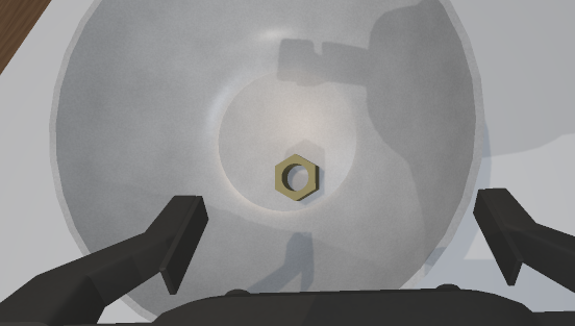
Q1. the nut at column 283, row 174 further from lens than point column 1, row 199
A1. no

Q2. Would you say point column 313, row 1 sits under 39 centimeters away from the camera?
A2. yes

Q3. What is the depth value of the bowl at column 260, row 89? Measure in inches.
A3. 7.6 inches

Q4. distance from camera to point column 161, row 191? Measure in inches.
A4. 7.3 inches

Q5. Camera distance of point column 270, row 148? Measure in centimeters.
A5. 18.9 centimeters

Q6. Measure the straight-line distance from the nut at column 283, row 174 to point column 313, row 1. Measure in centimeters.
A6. 8.1 centimeters

